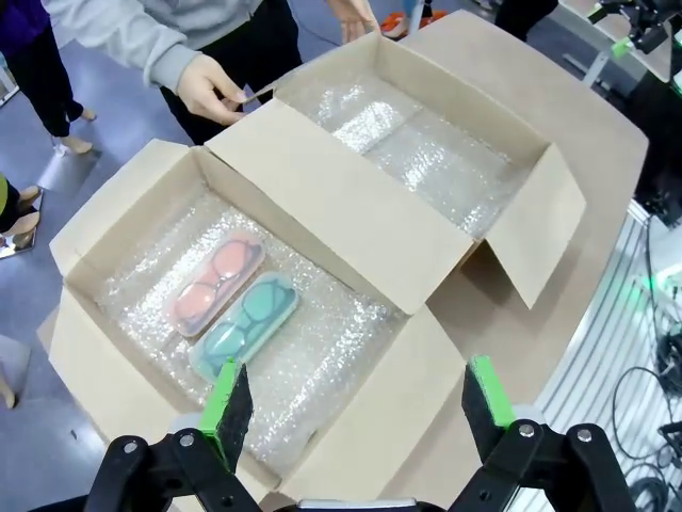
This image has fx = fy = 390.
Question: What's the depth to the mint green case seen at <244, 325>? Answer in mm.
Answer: about 450 mm

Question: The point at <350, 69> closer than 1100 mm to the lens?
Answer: yes

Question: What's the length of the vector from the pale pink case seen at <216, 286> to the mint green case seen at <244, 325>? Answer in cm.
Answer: about 8.8 cm

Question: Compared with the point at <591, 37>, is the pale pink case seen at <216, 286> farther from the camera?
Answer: no

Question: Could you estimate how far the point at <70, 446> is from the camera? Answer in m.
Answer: about 1.151 m

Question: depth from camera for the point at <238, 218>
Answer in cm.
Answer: about 55.0 cm

